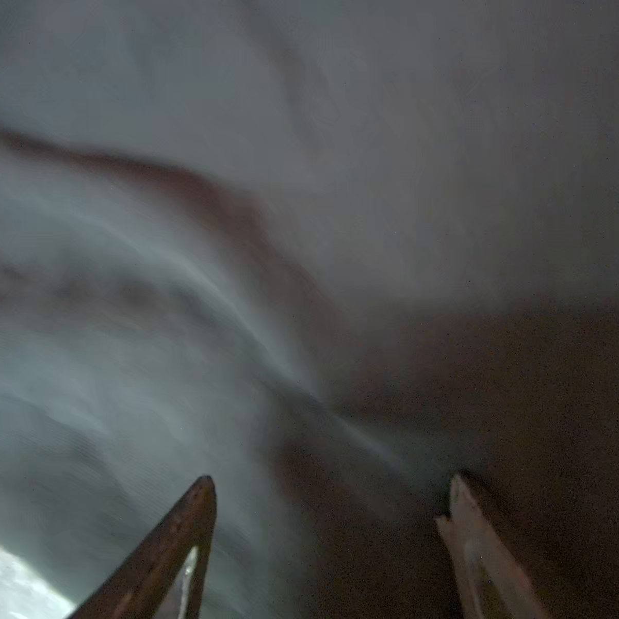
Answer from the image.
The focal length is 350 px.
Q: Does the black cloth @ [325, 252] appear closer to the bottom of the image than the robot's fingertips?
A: No.
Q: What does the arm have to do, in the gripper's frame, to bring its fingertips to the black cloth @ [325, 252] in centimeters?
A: Right by 0.1 cm, up by 4.9 cm and forward by 4.6 cm.
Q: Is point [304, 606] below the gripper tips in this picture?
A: Yes.
